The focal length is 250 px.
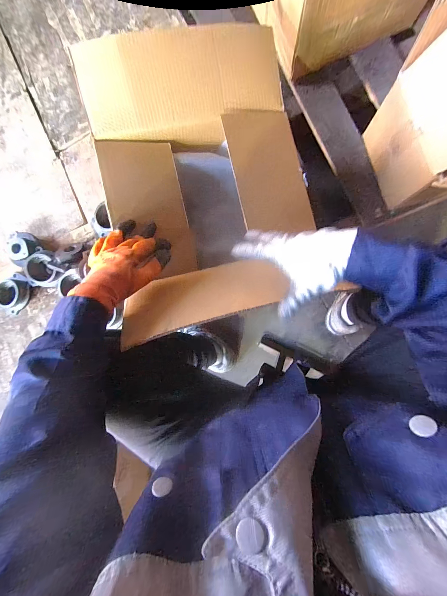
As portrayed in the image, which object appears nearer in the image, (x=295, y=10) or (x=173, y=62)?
(x=173, y=62)

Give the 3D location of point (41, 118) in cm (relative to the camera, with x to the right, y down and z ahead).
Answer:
(-57.7, -56.9, 78.4)

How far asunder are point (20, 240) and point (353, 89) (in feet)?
3.37

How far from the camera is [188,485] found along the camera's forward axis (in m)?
0.20

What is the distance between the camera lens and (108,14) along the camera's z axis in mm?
764

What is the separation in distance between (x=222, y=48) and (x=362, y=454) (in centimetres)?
62.3

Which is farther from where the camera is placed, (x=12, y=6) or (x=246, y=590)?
(x=12, y=6)

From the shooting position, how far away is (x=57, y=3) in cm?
78.0

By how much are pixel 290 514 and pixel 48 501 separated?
0.21 m

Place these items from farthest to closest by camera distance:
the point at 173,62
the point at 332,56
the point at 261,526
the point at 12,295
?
the point at 12,295, the point at 332,56, the point at 173,62, the point at 261,526

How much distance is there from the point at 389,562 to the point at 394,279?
22.1 centimetres

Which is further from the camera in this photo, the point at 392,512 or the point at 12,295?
the point at 12,295

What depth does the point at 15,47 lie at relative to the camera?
2.626 feet

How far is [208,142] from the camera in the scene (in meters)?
0.50

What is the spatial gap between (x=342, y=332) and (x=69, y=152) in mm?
996

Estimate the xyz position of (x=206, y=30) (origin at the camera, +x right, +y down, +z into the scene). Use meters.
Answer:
(-0.030, -0.459, 0.424)

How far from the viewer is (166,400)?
41.7 cm

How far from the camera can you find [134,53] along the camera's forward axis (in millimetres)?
410

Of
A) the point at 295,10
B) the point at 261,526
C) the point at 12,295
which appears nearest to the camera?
the point at 261,526

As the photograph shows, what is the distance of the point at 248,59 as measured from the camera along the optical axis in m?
0.45

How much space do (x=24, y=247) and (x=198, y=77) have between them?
2.152 feet

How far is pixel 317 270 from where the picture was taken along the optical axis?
28.7cm

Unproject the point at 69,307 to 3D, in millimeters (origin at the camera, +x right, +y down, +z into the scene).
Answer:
(-191, 12, 307)
